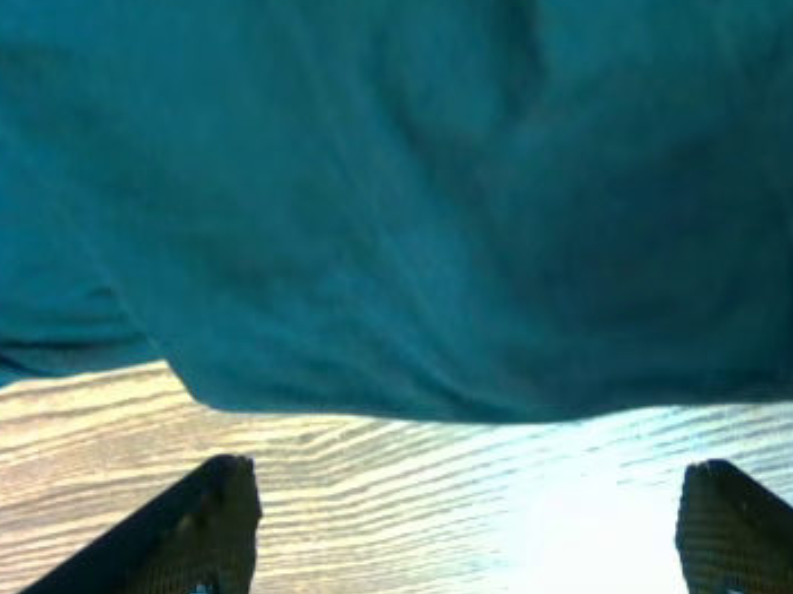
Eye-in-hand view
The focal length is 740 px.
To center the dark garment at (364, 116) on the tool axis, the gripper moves 0.028 m left and 0.017 m up.
